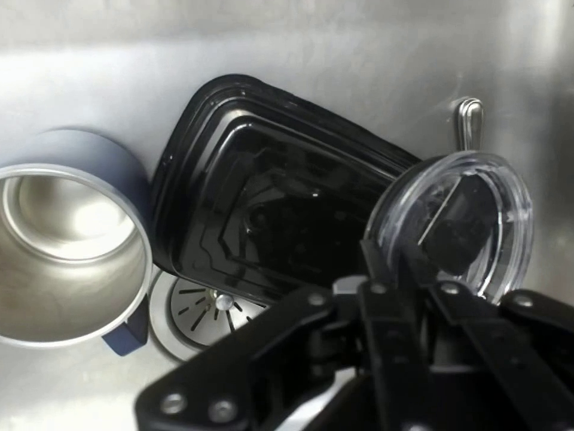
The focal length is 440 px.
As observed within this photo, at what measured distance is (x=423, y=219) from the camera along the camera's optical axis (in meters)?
0.182

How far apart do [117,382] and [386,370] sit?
31.3 cm

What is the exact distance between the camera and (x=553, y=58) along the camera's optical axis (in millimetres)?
316

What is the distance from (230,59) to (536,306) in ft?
0.761

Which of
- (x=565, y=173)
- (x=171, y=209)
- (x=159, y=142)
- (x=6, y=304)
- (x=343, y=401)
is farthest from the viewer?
(x=565, y=173)

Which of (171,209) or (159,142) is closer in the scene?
(171,209)

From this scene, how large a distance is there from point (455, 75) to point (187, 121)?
0.197 m

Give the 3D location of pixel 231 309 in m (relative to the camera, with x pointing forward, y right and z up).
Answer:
(0.356, -0.045, -0.076)

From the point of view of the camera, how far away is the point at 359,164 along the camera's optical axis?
0.903 ft

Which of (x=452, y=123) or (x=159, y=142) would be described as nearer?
(x=159, y=142)

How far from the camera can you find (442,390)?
0.081 meters

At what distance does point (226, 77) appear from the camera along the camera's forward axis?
0.924ft

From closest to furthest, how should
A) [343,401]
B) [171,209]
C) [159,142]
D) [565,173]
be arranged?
[343,401]
[171,209]
[159,142]
[565,173]

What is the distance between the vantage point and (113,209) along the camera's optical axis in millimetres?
296

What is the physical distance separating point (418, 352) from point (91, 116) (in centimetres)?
25.2

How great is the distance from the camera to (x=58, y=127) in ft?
0.895

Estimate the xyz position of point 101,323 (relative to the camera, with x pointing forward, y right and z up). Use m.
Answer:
(0.224, -0.092, -0.054)

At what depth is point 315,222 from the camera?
278 mm

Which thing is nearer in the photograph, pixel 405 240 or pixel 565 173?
pixel 405 240

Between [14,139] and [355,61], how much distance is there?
218mm

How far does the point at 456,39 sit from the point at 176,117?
204mm

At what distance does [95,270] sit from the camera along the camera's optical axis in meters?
0.282

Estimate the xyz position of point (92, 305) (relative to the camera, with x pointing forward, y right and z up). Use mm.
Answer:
(244, -105, -49)
